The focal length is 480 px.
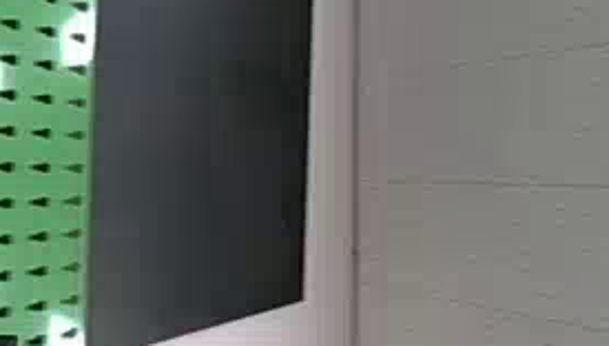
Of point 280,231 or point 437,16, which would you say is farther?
point 437,16

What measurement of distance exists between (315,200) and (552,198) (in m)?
0.54

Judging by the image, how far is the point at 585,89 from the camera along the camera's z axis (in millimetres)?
1060

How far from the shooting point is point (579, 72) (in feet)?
3.50

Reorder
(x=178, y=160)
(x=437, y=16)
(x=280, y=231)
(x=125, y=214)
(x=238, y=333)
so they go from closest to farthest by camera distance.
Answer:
(x=125, y=214)
(x=178, y=160)
(x=238, y=333)
(x=280, y=231)
(x=437, y=16)

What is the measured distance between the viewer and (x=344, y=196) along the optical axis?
4.541 ft

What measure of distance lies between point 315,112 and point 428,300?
0.57 m

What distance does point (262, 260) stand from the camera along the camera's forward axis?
1.11 metres

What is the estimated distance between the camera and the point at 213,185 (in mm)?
987

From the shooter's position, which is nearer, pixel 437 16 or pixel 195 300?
pixel 195 300

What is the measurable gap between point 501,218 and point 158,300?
2.612 ft

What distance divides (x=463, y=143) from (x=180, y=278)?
0.75 metres

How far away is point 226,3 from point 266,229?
51.1 centimetres

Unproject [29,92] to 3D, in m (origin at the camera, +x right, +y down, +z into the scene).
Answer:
(-0.387, -0.114, 0.633)

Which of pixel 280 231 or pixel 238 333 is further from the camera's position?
pixel 280 231

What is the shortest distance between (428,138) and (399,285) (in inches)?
15.78

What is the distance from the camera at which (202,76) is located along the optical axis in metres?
0.96

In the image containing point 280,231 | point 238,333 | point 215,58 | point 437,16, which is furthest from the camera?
point 437,16

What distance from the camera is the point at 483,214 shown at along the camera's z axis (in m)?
1.19

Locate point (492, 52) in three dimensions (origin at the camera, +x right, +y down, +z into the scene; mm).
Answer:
(446, -290, 1178)

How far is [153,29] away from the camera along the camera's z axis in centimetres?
86.4

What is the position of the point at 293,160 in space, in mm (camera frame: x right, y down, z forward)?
(-30, -31, 1175)

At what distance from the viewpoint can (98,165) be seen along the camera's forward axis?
79.0cm
